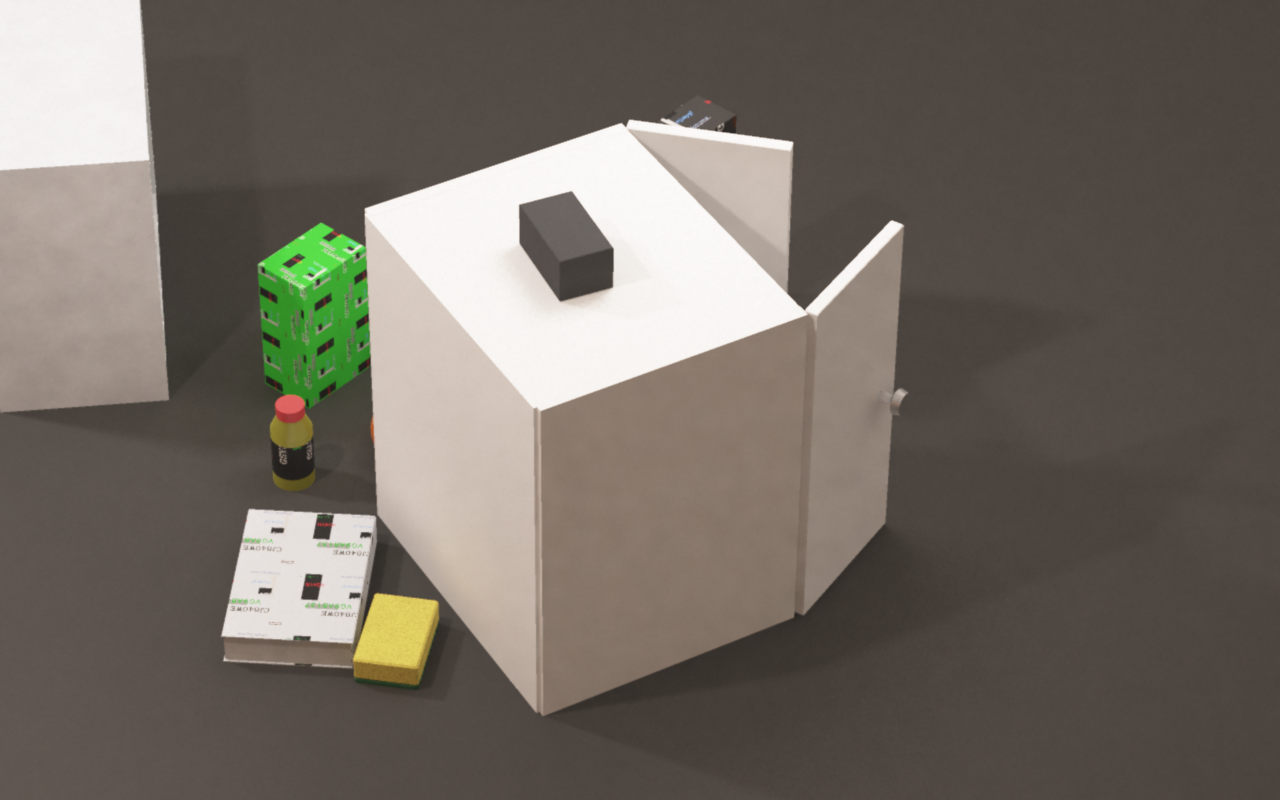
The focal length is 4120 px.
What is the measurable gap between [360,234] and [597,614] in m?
0.804

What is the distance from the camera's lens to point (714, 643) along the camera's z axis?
4129 mm

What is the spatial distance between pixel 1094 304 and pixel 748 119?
51.2cm

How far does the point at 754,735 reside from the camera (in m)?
4.038

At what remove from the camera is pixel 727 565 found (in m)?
4.070

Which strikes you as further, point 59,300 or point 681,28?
point 681,28

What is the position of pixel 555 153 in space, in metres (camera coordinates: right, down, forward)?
(-0.084, -0.246, 4.115)

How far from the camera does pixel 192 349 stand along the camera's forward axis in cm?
449.3

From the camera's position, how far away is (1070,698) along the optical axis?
13.394 feet

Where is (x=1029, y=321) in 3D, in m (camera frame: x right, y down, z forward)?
(0.430, -0.087, 4.544)

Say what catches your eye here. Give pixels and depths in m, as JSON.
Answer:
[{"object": "bottle", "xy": [292, 445], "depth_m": 4.273}, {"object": "book", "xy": [300, 589], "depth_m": 4.144}]

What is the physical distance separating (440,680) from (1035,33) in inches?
52.12

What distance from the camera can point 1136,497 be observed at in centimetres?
431.7

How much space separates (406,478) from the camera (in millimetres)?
4173

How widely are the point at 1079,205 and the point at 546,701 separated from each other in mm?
1030

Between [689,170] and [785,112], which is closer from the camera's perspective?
[689,170]

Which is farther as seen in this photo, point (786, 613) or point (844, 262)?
point (844, 262)

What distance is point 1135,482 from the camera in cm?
433.6
